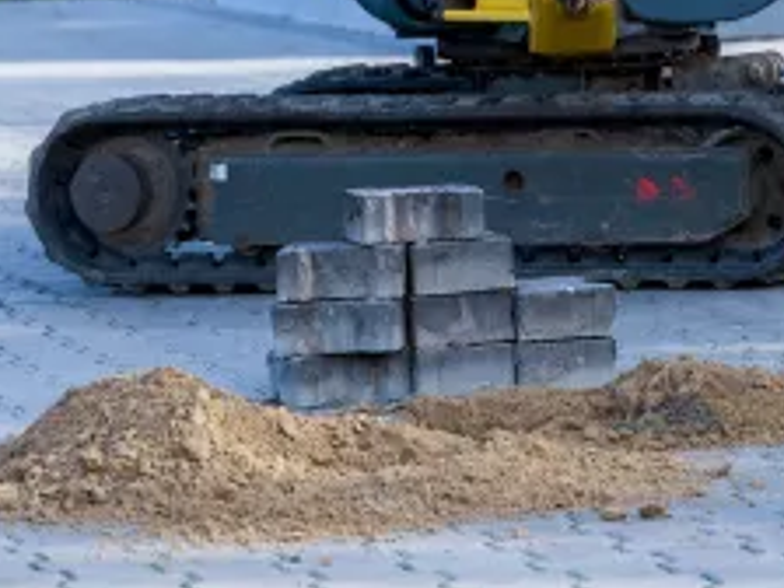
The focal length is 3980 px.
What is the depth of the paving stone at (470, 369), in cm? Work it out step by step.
Opposite edges: (412, 372), (514, 368)
Actual span ~ 21.6 cm
Span in the image = sqrt((514 - 412)**2 + (372 - 368)**2) = 102 px
Distance = focal length * actual span / span in the image = 3980 * 21.6 / 102 = 842.8 cm
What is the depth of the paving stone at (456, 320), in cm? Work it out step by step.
Opposite edges: (411, 322), (513, 315)
Actual span ~ 21.8 cm
Span in the image = sqrt((513 - 411)**2 + (322 - 315)**2) = 102 px
Distance = focal length * actual span / span in the image = 3980 * 21.8 / 102 = 850.6 cm
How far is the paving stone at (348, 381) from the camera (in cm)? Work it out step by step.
Opposite edges: (268, 381), (410, 380)
Actual span ~ 30.0 cm
Span in the image = sqrt((410 - 268)**2 + (381 - 380)**2) = 142 px
Distance = focal length * actual span / span in the image = 3980 * 30.0 / 142 = 840.8 cm
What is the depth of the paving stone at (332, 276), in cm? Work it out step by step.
Opposite edges: (276, 273), (406, 269)
Actual span ~ 27.2 cm
Span in the image = sqrt((406 - 276)**2 + (273 - 269)**2) = 130 px
Distance = focal length * actual span / span in the image = 3980 * 27.2 / 130 = 832.7 cm
